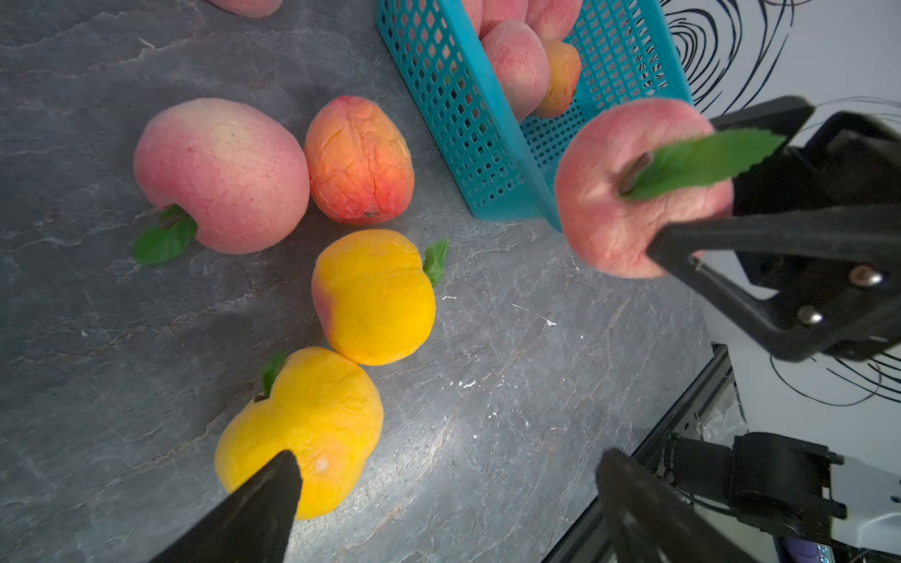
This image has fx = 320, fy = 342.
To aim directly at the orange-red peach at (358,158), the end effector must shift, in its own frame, up.
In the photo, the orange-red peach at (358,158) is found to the left of the gripper.
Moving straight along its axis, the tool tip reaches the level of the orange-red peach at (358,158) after 13.3 centimetres.
